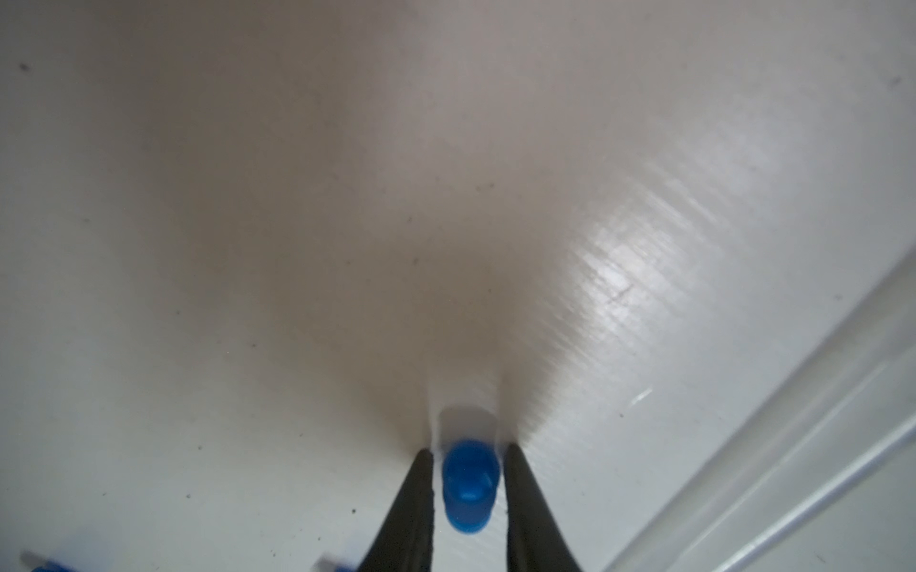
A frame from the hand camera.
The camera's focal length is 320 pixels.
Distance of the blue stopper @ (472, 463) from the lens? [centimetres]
Maybe 8.6 cm.
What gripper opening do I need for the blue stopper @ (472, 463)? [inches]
I'd estimate 0.6 in.
